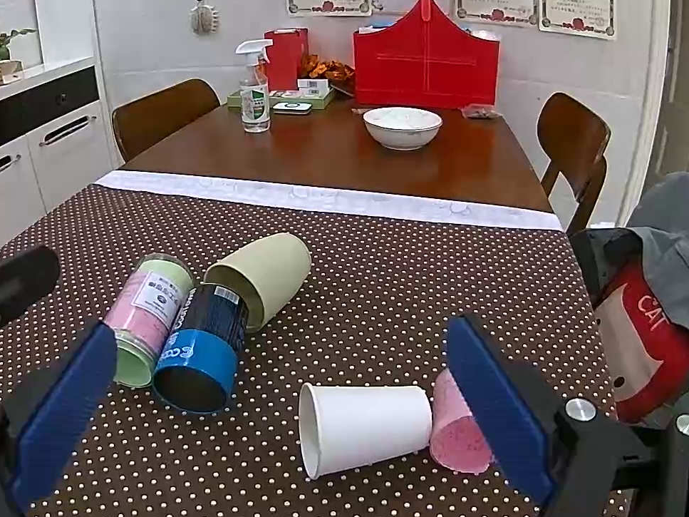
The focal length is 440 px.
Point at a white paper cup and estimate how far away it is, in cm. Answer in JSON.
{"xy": [348, 427], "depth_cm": 25.8}
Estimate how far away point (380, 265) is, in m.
0.52
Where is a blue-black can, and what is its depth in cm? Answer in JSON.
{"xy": [193, 376], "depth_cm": 32.6}
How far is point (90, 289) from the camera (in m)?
0.50
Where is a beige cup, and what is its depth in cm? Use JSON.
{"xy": [268, 269], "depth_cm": 41.8}
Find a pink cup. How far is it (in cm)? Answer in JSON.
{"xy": [458, 446], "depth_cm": 26.2}
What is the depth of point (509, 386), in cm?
7.8
